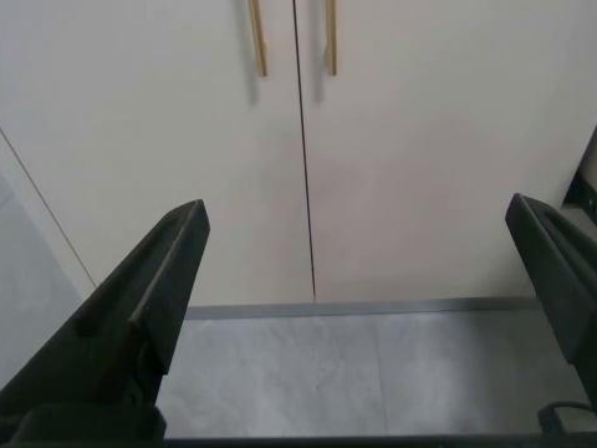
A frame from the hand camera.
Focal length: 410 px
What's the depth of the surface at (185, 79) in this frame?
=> 0.518 m
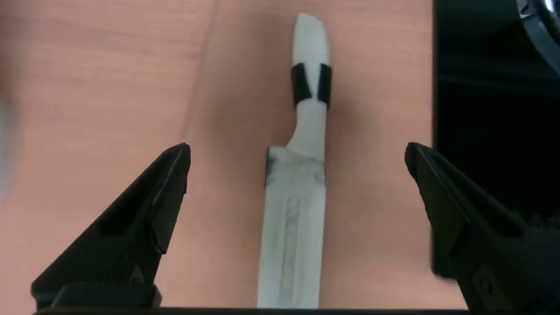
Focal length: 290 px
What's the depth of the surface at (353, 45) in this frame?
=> 0.259 m
